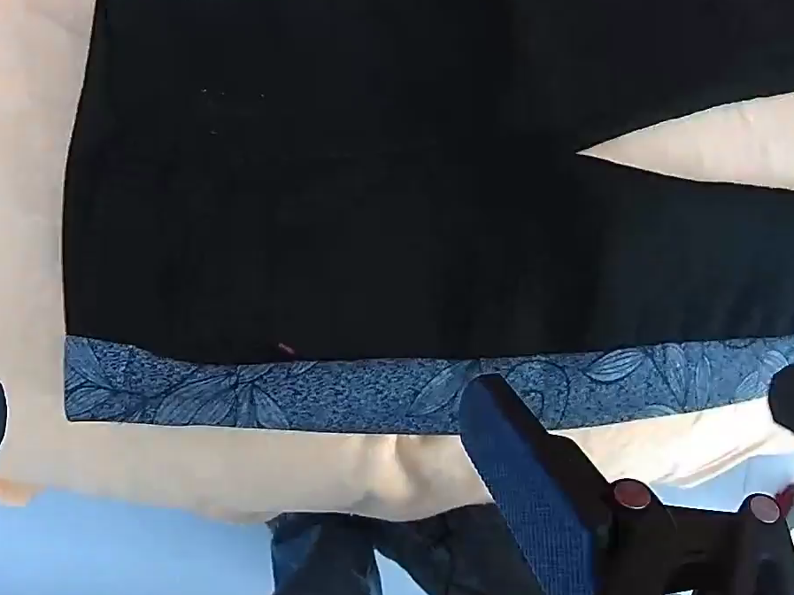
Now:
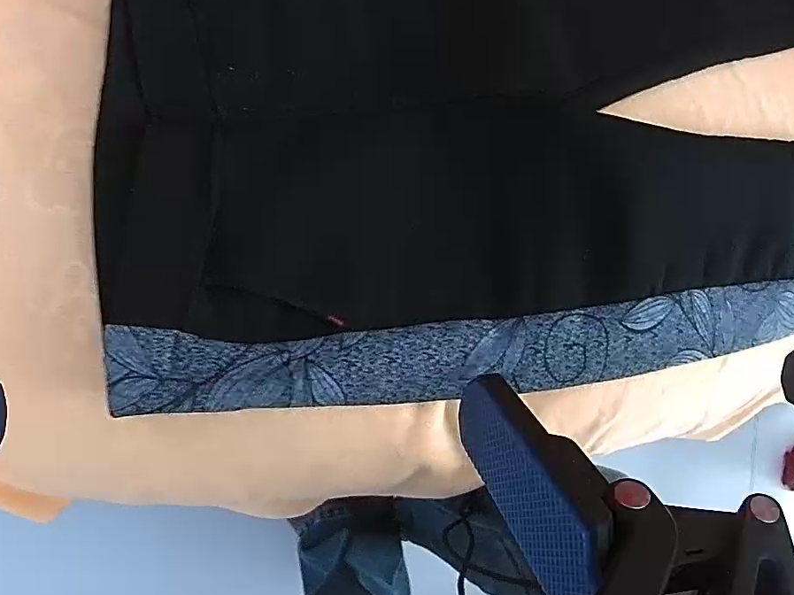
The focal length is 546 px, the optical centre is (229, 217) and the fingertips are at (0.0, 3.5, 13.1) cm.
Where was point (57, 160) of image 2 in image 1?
[36, 170]
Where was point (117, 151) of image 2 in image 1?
[86, 167]
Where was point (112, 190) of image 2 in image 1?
[80, 205]
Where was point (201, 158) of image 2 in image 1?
[168, 178]
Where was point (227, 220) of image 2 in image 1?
[187, 243]
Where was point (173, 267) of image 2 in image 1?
[132, 285]
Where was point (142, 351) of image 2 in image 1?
[98, 362]
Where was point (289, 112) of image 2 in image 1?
[260, 136]
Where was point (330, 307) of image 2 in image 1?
[281, 333]
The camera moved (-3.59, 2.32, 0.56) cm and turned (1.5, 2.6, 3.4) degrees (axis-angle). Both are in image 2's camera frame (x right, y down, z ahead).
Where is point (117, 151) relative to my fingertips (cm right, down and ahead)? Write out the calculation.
In image 1: (86, 167)
Lens distortion: small
Corrected for the turn = (86, 167) rotated by (-1.5, -2.6, -3.4) degrees = (57, 190)
Parallax in x = 57 - 117 = -60 px
Pixels from centre = 57 - 229 = -172 px
Depth = (focal length · move right - pixels from centre · move ahead) / parallax = (546 · (-3.59) - (-172) · 0.56) / (-60) = (-1960.14 - (-96.32)) / (-60) = -1863.82 / (-60) = 31.1 cm
Right of the camera ≈ -6.5 cm
Down from the camera ≈ -3.8 cm
Offset = (right, down, depth) - fingertips = (-6.5, -3.8, 31.1) - (0.0, 3.5, 13.1) = (-6.5, -7.3, 18.0) cm
Between the fingers? no
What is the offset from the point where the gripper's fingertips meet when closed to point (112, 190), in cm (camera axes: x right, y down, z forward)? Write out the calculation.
In image 1: (80, 205)
Lens distortion: small
Corrected for the turn = (80, 205) rotated by (-1.5, -2.6, -3.4) degrees = (53, 229)
Parallax in x = 53 - 112 = -59 px
Pixels from centre = 53 - 229 = -176 px
Depth = (focal length · move right - pixels from centre · move ahead) / parallax = (546 · (-3.59) - (-176) · 0.56) / (-59) = (-1960.14 - (-98.56)) / (-59) = -1861.58 / (-59) = 31.6 cm
Right of the camera = (x - centre x) · depth / focal length = (112 - 229) · 31.6 / 546 = -6.8 cm
Down from the camera = (y - centre y) · depth / focal length = (190 - 217) · 31.6 / 546 = -1.6 cm
Offset = (right, down, depth) - fingertips = (-6.8, -1.6, 31.6) - (0.0, 3.5, 13.1) = (-6.8, -5.1, 18.5) cm
Between the fingers? no
